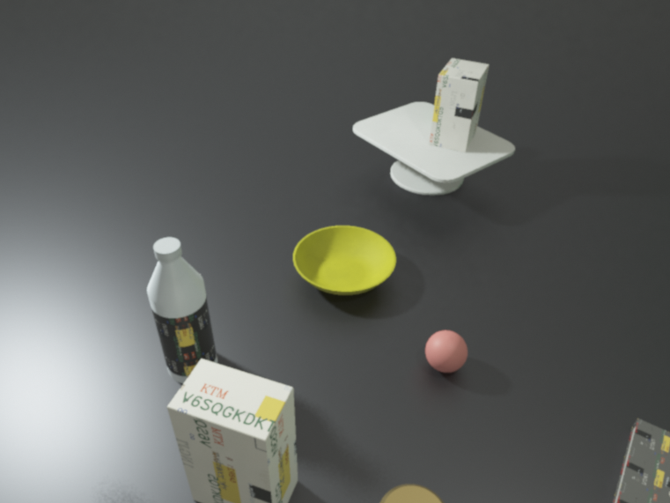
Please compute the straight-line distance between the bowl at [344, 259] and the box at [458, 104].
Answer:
about 357 mm
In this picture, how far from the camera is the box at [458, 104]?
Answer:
about 1029 mm
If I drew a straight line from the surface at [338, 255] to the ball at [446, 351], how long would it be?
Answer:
about 292 mm
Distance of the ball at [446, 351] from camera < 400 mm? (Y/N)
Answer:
N
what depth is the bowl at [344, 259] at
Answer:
about 963 mm
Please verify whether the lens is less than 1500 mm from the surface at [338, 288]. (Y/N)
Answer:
Y
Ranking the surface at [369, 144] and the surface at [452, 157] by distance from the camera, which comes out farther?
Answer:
the surface at [369, 144]
